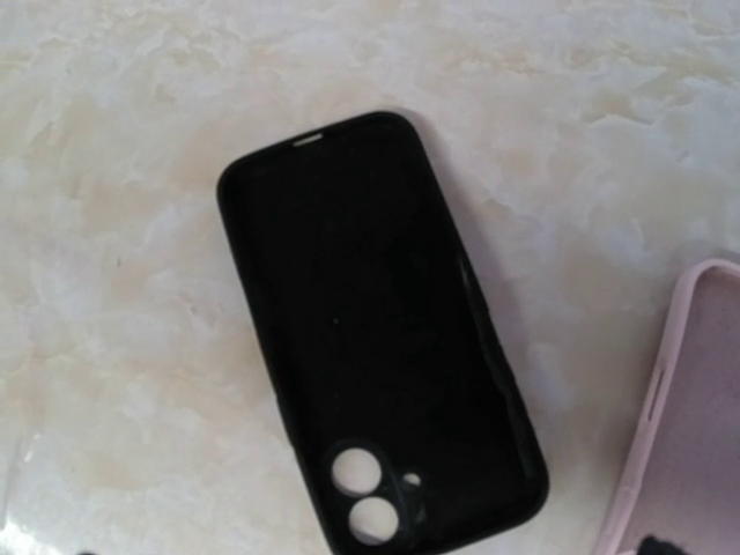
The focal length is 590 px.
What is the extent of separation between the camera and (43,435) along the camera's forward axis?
20.4 cm

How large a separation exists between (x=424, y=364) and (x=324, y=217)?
0.062 meters

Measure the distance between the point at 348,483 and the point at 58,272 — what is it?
137 millimetres

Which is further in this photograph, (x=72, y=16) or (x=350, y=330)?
(x=72, y=16)

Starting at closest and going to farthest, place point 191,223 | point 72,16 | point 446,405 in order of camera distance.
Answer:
point 446,405 → point 191,223 → point 72,16

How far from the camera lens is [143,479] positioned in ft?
0.652

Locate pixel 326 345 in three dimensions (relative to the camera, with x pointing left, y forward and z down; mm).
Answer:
(13, 200, 23)

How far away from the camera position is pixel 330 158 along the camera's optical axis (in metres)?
0.212

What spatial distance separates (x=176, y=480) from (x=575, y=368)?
146 mm

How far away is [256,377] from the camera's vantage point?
0.669ft

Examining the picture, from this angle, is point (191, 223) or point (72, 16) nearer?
point (191, 223)

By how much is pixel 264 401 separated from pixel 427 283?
7.0 cm

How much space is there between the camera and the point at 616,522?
0.183 m

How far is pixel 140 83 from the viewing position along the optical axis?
9.04 inches

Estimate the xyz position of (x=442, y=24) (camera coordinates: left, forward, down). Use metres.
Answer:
(-0.032, 0.227, -0.102)

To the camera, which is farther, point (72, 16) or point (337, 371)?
point (72, 16)

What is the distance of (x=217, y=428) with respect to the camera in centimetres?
20.1

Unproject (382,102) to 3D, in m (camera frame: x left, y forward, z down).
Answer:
(-0.007, 0.221, -0.067)

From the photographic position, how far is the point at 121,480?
0.199 meters

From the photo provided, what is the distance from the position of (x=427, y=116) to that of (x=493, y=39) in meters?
0.044

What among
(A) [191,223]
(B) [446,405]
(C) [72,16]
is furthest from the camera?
(C) [72,16]

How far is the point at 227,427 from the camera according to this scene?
7.91 inches

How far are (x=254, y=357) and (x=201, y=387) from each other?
0.022m
